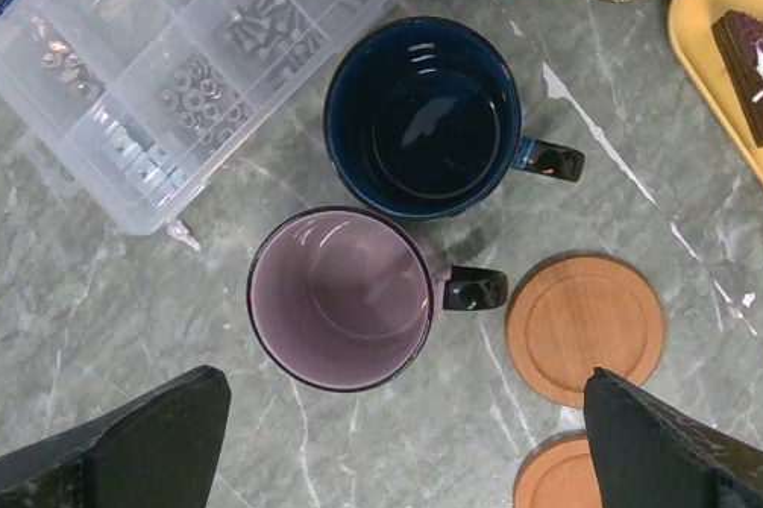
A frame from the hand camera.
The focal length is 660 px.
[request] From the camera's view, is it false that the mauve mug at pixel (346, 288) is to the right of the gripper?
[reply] Yes
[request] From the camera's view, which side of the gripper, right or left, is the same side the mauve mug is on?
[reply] Left
